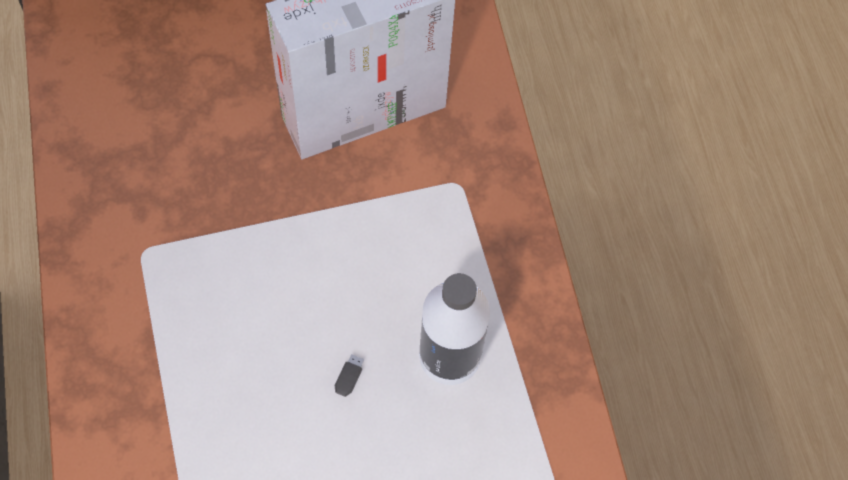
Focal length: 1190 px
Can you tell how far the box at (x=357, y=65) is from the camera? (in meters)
Looks like 1.162 m.
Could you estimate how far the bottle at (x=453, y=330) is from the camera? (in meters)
The bottle at (x=453, y=330) sits about 1.053 m away.
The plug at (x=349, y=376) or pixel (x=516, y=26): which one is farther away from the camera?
I think pixel (x=516, y=26).
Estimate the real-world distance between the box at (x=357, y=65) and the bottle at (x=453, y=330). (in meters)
I'd say 0.289 m.
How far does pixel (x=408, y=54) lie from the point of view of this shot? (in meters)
I'd say 1.184 m.
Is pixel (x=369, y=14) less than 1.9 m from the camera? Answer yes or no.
yes
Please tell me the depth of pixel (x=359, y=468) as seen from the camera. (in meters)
Close to 1.123 m.
